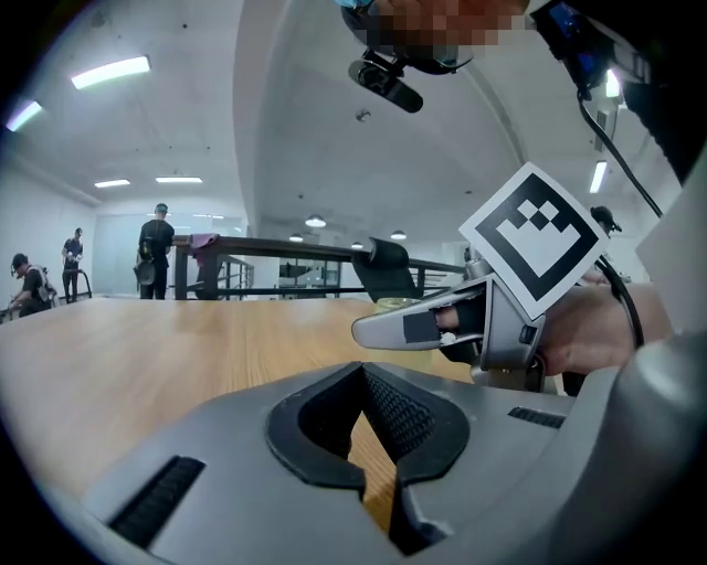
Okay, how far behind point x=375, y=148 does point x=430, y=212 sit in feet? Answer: 7.6 ft
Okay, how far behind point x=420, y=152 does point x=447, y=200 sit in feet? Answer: 5.4 ft
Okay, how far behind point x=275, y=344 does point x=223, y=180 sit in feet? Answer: 9.2 ft
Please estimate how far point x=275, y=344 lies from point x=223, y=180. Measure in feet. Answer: 16.1 ft
